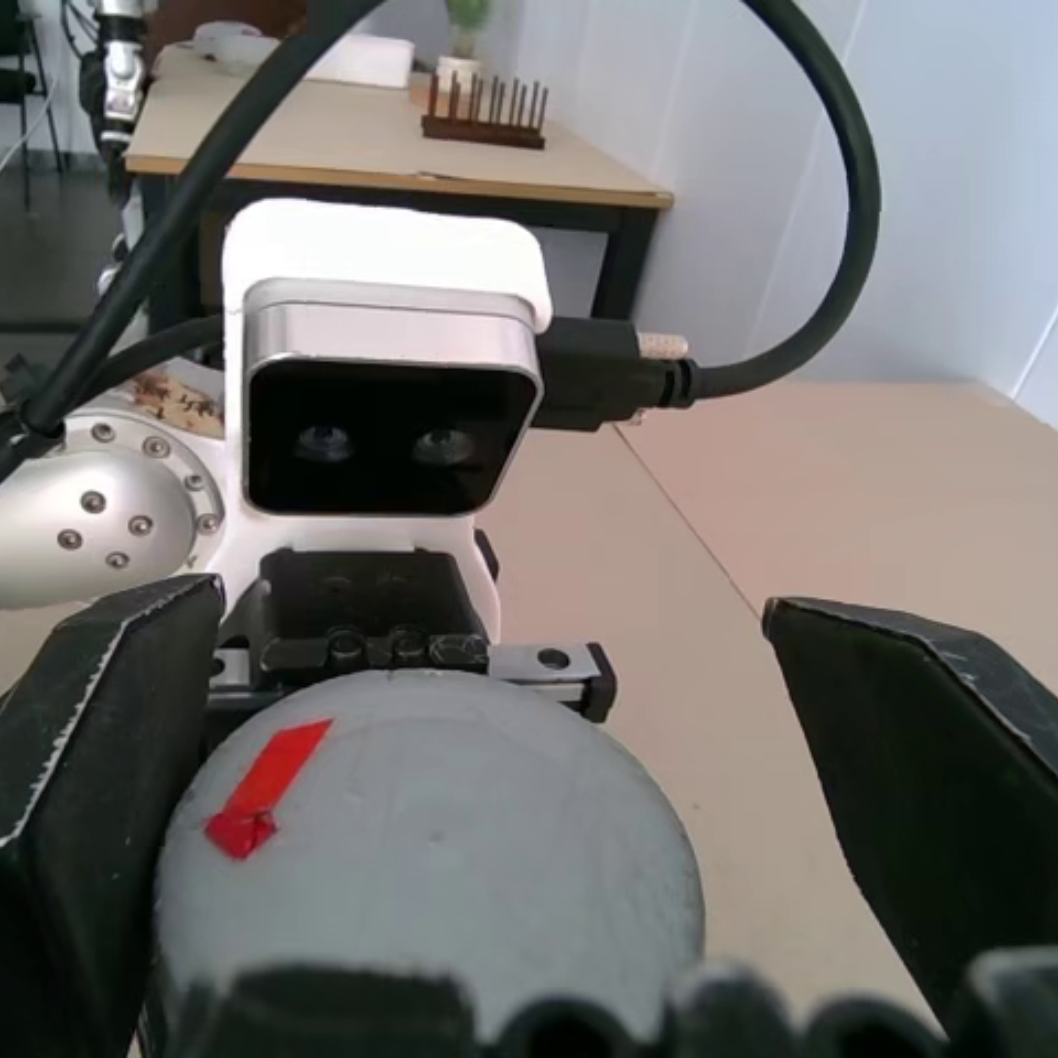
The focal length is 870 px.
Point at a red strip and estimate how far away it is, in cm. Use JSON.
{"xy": [243, 825], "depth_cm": 7.5}
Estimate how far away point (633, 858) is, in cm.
7.6
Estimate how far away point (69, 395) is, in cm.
13.9
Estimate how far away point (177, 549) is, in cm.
22.2
